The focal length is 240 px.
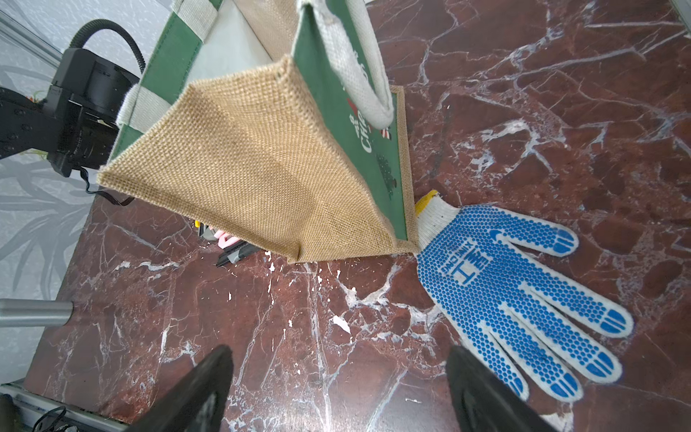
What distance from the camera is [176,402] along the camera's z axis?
0.218 ft

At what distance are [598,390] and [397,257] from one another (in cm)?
20.0

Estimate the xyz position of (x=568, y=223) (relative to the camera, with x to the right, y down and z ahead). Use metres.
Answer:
(0.243, 0.006, 0.254)

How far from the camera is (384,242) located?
0.963 ft

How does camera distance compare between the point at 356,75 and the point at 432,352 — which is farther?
the point at 432,352

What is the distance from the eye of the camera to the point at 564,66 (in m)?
0.306

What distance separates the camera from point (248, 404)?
316 millimetres

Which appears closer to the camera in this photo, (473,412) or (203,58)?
(473,412)

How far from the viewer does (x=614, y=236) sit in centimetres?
23.7

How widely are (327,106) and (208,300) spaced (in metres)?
0.374

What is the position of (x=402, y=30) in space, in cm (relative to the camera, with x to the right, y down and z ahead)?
(11.6, -30.7, 42.6)

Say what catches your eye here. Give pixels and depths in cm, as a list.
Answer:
- blue-dotted white glove [504,291]: 25.1 cm

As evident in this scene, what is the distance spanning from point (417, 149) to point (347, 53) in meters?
0.228

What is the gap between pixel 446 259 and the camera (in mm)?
280

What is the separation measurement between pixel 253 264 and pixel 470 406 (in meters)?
0.351

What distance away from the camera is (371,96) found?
0.170 metres

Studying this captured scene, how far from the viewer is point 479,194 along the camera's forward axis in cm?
29.5

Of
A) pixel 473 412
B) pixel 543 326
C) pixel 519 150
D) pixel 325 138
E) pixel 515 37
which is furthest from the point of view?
pixel 515 37
